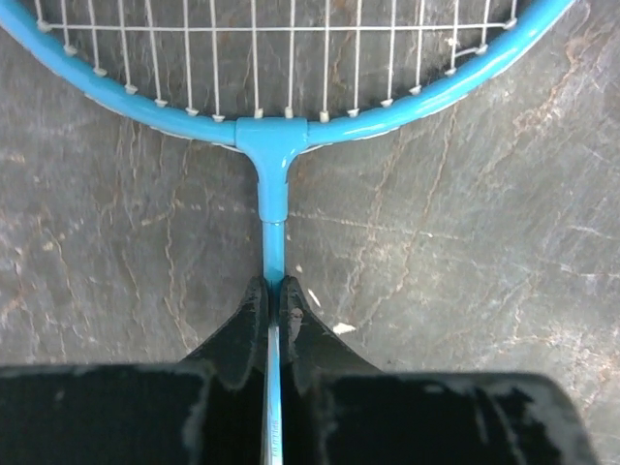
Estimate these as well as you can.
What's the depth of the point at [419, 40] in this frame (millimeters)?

124 mm

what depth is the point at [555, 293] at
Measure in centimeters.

15.7 cm

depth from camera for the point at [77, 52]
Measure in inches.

4.7 in

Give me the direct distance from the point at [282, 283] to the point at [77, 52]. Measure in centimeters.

9.3 cm

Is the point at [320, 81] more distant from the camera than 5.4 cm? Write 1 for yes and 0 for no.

1

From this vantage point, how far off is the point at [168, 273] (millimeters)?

151 mm

